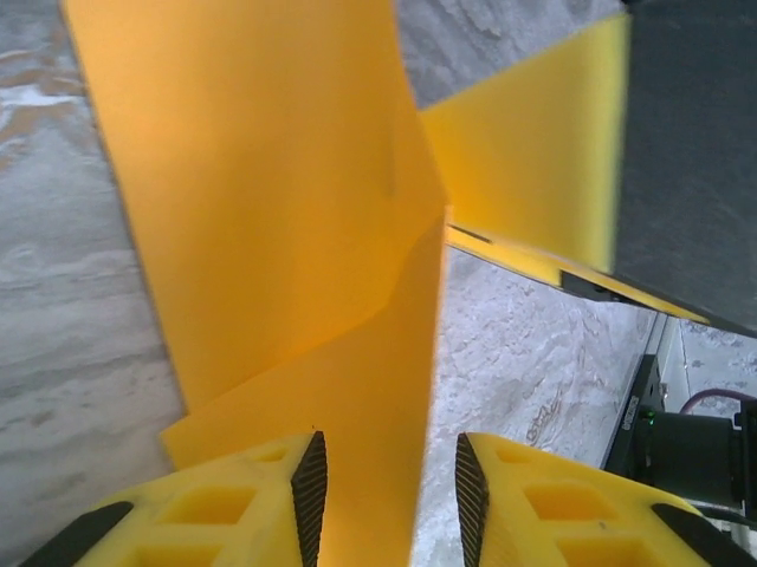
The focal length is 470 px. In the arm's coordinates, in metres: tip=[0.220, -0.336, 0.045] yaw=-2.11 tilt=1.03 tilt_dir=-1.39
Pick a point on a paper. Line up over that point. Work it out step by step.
Paper: pixel (272, 201)
Spot straight below the gripper: (287, 440)
Error right in the picture ≈ -0.011 m
Error up in the picture ≈ 0.057 m
Picture right, in the arm's axes = (cos(yaw), sin(yaw)) = (cos(-2.11), sin(-2.11)) = (-0.513, -0.858)
Picture up, in the arm's axes = (-sin(yaw), cos(yaw)) = (0.858, -0.513)
Move = error right · picture right + error up · picture up = -0.011 · (-0.513, -0.858) + 0.057 · (0.858, -0.513) = (0.055, -0.020) m
Goal = tip + move = (0.220, -0.336) + (0.055, -0.020) = (0.275, -0.356) m
Distance to move = √(0.055² + (-0.020)²) = 0.059 m
Lined up before moving (within 0.02 m)? 0.059 ≥ 0.02, so no
